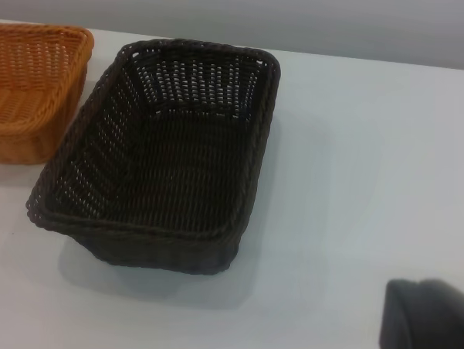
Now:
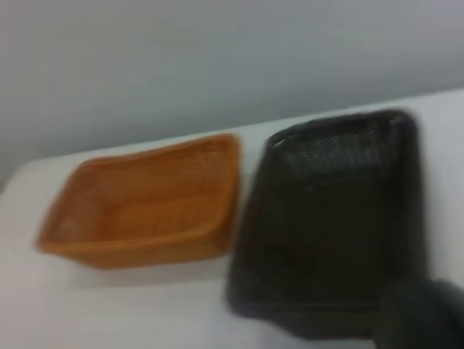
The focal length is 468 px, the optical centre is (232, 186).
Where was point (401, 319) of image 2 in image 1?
on the gripper
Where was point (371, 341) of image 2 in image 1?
[179, 274]
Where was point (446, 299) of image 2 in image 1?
on the gripper
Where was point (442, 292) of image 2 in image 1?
on the gripper
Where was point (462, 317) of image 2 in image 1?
on the gripper
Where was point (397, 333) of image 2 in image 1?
on the gripper
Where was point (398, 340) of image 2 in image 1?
on the gripper
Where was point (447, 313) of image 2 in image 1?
on the gripper
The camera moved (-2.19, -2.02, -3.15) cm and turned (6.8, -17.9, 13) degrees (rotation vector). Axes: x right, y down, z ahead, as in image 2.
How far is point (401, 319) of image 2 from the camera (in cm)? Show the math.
Match in image 1: it moves with the camera, so can't triangulate
Depth ≈ 10.6 cm
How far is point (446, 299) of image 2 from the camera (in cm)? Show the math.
Match in image 1: it moves with the camera, so can't triangulate
Depth ≈ 11.4 cm
